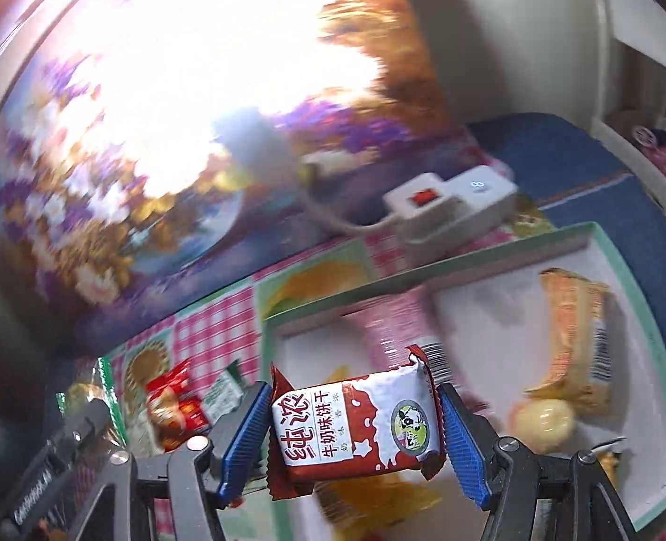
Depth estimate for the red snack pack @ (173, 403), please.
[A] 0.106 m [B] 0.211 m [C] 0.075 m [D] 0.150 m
[B] 0.211 m
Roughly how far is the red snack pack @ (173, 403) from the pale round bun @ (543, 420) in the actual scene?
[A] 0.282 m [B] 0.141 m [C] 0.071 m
[A] 0.282 m
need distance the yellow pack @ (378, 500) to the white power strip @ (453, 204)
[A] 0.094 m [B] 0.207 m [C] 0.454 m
[B] 0.207 m
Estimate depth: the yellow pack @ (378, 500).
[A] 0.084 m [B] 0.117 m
[B] 0.117 m
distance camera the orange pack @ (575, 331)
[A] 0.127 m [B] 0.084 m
[A] 0.127 m
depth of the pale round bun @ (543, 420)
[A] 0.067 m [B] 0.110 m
[B] 0.110 m
